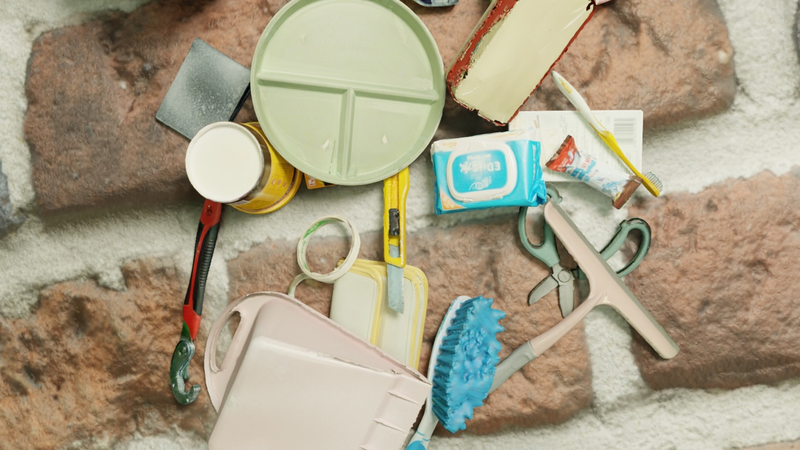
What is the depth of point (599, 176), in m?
0.65
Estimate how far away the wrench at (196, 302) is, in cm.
75.4
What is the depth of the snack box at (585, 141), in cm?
69.4
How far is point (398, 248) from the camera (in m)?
0.69
